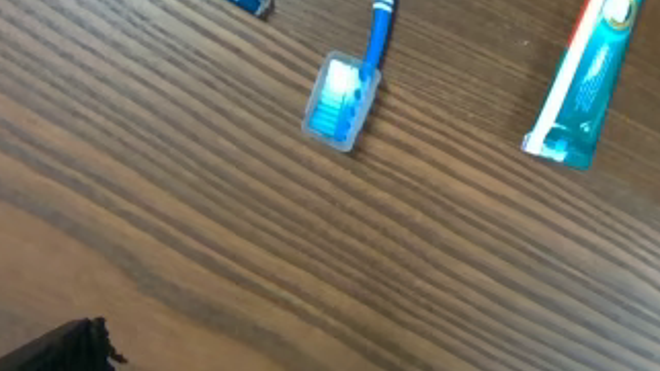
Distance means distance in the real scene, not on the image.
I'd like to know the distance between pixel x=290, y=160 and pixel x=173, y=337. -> 88 millimeters
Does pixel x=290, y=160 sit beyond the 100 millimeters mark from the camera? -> yes
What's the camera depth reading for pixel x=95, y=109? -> 281 millimeters
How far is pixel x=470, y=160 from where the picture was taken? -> 282 millimeters
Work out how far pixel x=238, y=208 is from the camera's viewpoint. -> 287 millimeters
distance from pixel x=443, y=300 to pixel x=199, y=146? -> 122 millimeters
